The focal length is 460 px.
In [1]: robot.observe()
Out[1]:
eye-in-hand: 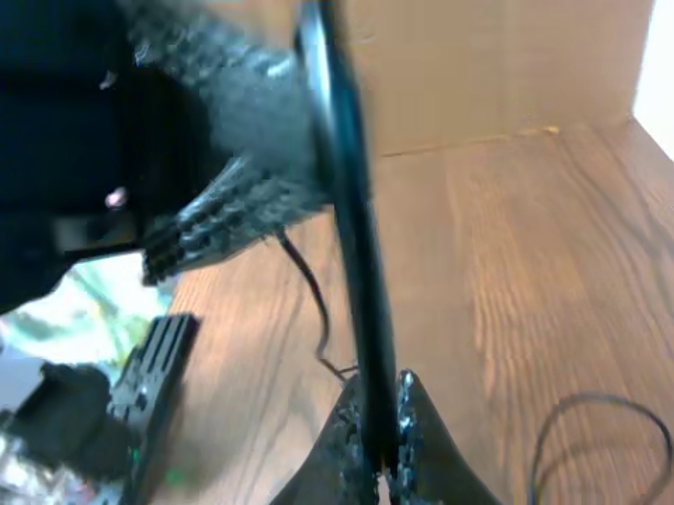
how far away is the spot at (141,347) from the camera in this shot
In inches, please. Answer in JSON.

{"answer_in": 25.7}

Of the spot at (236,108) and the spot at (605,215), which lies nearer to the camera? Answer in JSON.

{"answer": "spot at (236,108)"}

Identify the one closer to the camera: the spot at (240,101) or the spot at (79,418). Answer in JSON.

{"answer": "spot at (240,101)"}

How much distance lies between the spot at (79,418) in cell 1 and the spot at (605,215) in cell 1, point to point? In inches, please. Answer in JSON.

{"answer_in": 27.1}

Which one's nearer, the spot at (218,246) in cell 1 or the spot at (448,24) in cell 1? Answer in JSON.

{"answer": "spot at (218,246) in cell 1"}

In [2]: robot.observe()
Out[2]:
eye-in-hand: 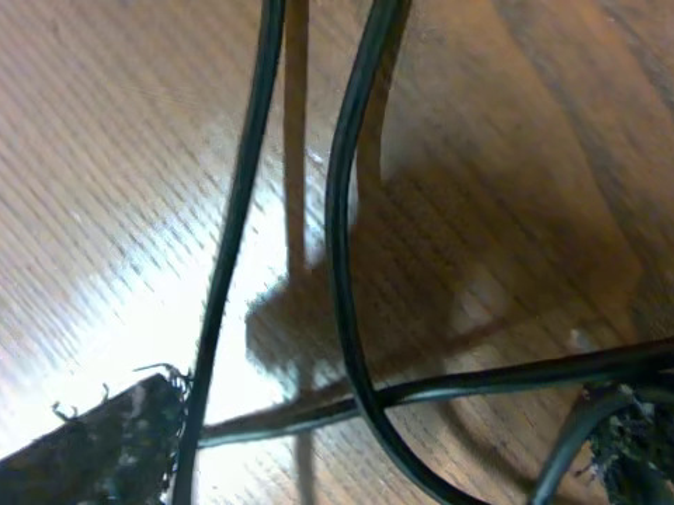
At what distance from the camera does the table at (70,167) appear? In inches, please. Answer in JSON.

{"answer_in": 4.7}

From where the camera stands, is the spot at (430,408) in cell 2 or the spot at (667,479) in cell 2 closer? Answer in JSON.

{"answer": "spot at (667,479) in cell 2"}

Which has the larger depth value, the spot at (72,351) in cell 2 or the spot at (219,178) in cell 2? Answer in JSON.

{"answer": "spot at (72,351) in cell 2"}

